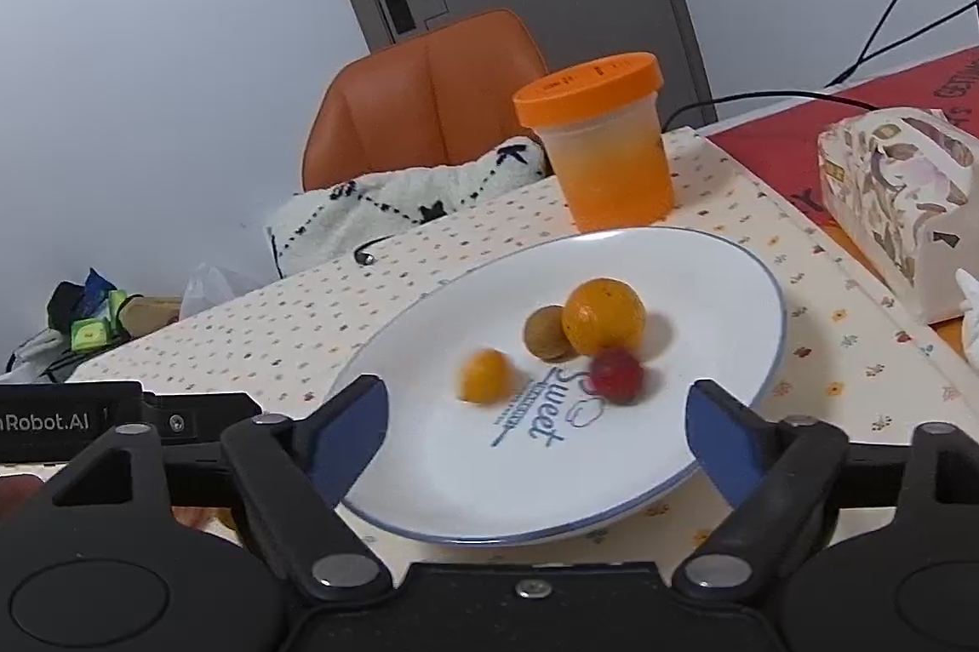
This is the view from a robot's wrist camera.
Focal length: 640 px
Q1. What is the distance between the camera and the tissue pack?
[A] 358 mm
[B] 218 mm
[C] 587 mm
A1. [B]

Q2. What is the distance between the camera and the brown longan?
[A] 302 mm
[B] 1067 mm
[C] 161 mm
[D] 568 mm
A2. [A]

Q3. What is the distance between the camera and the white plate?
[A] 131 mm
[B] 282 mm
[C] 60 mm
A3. [B]

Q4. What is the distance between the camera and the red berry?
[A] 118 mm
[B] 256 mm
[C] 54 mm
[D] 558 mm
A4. [B]

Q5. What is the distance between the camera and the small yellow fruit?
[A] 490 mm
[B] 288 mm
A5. [B]

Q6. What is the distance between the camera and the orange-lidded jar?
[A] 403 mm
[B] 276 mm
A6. [A]

